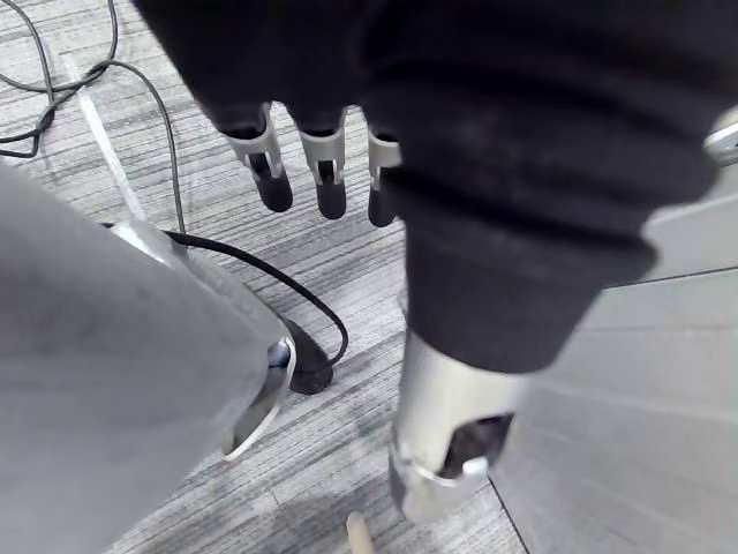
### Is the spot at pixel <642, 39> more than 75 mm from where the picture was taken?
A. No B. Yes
A. No

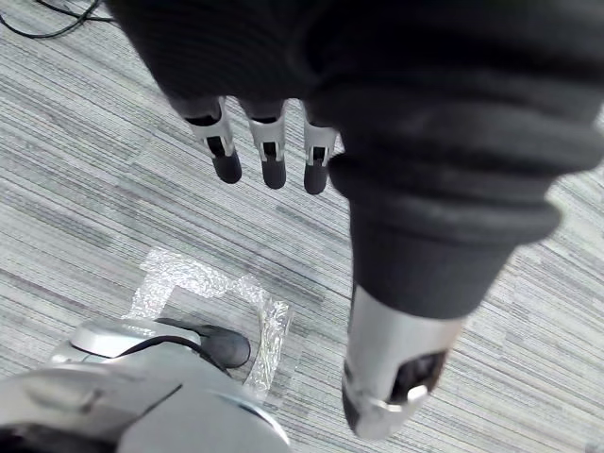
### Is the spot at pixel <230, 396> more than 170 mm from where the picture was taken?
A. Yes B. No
A. Yes

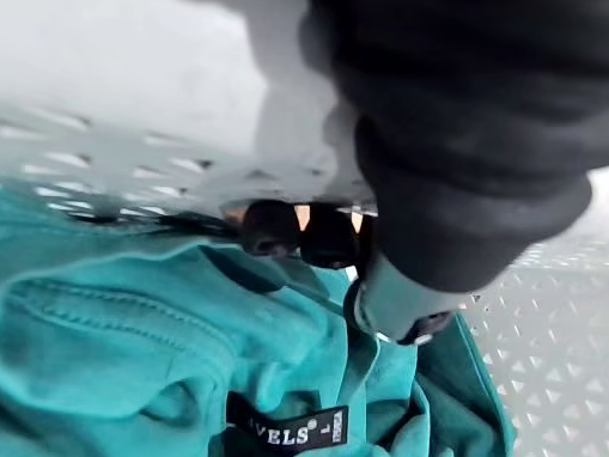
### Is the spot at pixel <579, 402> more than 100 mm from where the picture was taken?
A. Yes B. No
A. Yes

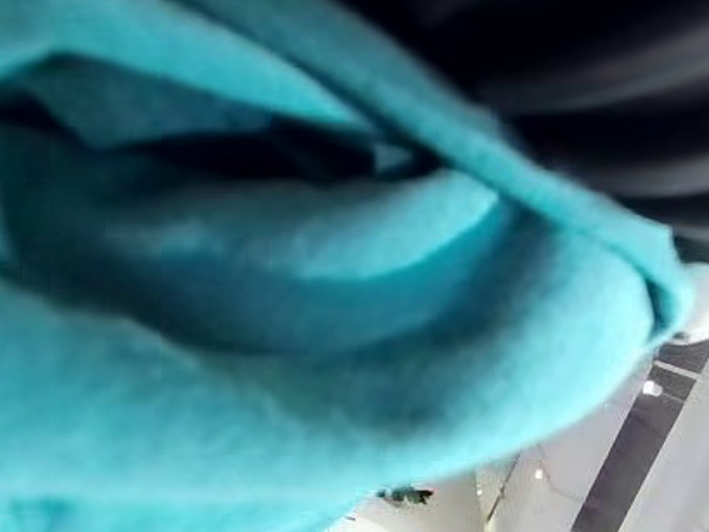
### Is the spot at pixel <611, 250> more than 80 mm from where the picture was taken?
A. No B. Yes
A. No

